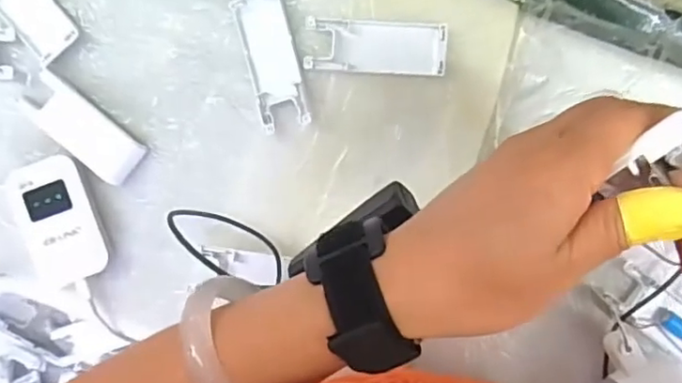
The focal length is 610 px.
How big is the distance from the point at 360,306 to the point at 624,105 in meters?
0.13

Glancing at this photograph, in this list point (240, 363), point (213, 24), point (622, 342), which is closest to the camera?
point (240, 363)

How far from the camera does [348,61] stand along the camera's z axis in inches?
18.00

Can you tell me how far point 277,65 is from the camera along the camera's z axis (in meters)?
0.47

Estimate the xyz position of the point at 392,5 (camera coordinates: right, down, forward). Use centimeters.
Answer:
(3.9, -14.2, 45.5)

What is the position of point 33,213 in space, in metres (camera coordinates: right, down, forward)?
(-0.240, 0.017, 0.485)

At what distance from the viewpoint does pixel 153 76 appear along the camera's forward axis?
487 millimetres

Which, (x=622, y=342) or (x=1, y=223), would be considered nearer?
(x=622, y=342)

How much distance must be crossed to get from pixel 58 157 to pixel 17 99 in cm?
5.9

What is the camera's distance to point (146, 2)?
48.2 centimetres

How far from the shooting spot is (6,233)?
0.49 meters

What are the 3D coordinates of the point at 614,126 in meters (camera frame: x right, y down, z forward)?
(0.100, -0.024, 0.217)

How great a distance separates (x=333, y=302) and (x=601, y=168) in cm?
11.2

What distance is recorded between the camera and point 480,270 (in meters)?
0.22

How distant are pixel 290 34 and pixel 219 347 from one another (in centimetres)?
28.3

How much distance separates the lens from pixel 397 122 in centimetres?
46.3

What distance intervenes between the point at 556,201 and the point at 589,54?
29.4cm

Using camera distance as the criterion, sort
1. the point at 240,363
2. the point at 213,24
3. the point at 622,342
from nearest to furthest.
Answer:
the point at 240,363 < the point at 622,342 < the point at 213,24

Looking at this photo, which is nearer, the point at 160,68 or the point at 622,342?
the point at 622,342

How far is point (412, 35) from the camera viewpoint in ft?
1.48

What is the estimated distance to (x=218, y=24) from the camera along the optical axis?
1.554 feet
